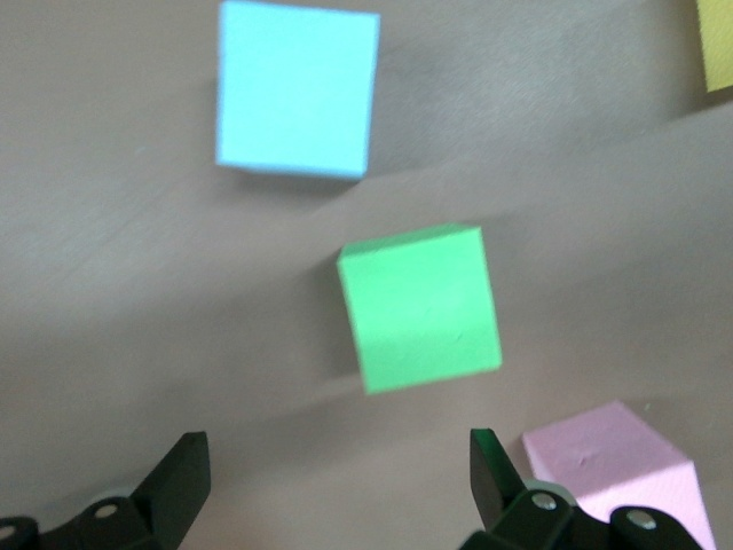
1. In a coordinate system for this image where y increases upward, would the light blue block at (296,65) get a lower y value than the green block at (416,287)?
no
2. One person says the green block at (416,287) is left of the light blue block at (296,65) in the camera view; another says right. Which word did the mistaken person use: right or left?
left
3. Measured horizontally, which side edge of the photo is a shorter distance from the pink block at (601,453): right or left?
right
4. Which vertical rule-of-thirds line is the pink block at (601,453) farther from: left or right?
left
5. If I tell a helper to swap the green block at (416,287) with the light blue block at (296,65), in which direction would they carry the light blue block at (296,65) across the image, right or left?
right
